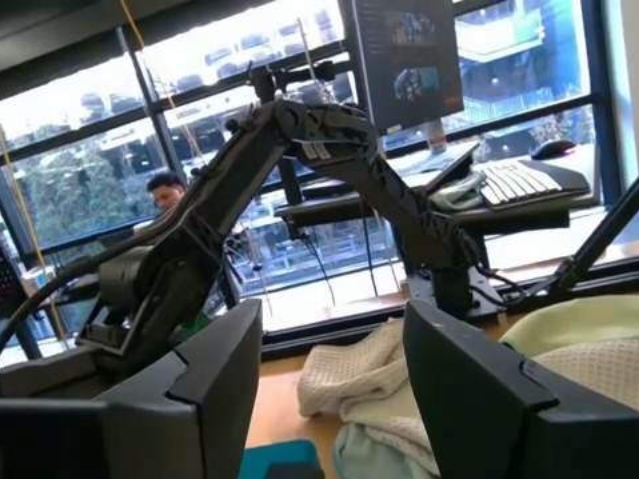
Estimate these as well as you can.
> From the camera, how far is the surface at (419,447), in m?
0.41 m
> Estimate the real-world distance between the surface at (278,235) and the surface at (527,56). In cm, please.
222 cm
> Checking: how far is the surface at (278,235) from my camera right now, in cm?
344 cm
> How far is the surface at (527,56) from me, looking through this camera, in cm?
311 cm
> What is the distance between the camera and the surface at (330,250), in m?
3.46 m
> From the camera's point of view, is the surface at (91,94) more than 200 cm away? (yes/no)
Yes
